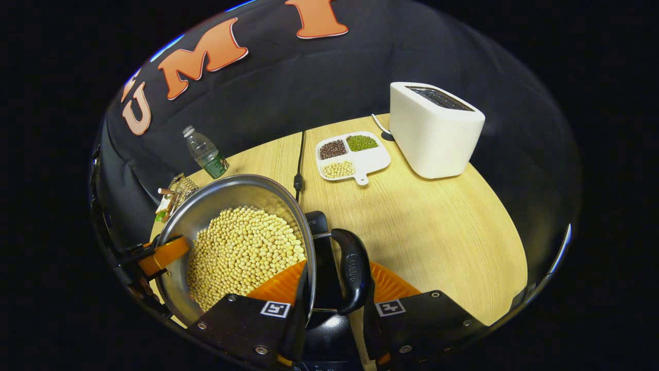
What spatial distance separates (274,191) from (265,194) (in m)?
0.020

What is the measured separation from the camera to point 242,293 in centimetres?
12.3

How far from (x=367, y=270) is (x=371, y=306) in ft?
0.125

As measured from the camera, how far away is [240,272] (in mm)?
145

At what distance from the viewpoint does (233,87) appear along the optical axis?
300 mm

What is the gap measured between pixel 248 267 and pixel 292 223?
0.081 meters

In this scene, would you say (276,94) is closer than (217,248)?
No

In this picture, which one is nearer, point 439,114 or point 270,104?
point 439,114

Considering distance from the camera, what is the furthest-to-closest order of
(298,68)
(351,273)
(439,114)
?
(298,68), (439,114), (351,273)

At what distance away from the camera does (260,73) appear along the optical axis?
28.7cm

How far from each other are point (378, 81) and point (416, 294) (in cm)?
49.3

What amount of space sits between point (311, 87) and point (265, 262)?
0.440 m

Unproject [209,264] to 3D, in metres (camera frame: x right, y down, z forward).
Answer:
(-0.168, 0.119, 0.157)

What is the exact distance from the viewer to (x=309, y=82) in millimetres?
335

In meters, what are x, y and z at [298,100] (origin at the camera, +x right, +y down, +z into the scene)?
(-0.087, -0.275, 0.385)

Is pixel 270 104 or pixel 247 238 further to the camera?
pixel 270 104

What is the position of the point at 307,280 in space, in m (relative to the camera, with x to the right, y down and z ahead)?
(-0.017, 0.074, 0.099)

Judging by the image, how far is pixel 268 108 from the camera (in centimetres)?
39.2

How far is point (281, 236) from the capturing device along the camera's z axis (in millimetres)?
175

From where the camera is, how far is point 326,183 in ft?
0.920

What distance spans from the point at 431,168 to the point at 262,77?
0.445m

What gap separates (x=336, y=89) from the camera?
36.4 cm

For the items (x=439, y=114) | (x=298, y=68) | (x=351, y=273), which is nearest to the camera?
(x=351, y=273)
